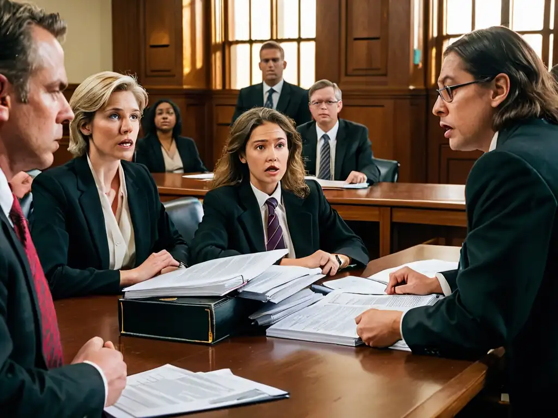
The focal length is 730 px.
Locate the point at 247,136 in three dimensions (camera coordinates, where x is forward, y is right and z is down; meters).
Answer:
(2.98, -0.13, -0.29)

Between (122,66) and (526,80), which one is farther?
(122,66)

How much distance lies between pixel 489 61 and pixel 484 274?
0.53 meters

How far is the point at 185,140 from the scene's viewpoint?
679cm

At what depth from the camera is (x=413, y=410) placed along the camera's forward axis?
4.42 ft

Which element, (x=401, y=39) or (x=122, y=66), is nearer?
(x=401, y=39)

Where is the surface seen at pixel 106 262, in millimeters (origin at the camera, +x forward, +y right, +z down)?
(2609, -616, 192)

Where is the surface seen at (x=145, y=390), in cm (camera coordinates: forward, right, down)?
(141, -26, 35)

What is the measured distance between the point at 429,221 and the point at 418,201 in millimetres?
136

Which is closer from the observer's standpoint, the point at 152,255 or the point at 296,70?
the point at 152,255

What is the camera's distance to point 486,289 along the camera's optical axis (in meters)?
1.57

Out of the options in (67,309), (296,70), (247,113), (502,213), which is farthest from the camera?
(296,70)

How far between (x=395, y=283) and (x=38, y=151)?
1.24 m

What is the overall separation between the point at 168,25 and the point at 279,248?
6.15 metres

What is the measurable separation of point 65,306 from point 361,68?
592cm

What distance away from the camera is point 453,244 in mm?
4363

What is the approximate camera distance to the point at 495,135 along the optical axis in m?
1.77

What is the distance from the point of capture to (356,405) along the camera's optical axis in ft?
4.49

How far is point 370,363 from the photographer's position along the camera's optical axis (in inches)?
63.7

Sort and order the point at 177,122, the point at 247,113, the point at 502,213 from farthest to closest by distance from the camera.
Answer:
the point at 177,122
the point at 247,113
the point at 502,213

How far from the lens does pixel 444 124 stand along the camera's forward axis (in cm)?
189

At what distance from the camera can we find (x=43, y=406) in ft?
3.50

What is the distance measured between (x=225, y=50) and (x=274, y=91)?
162 centimetres
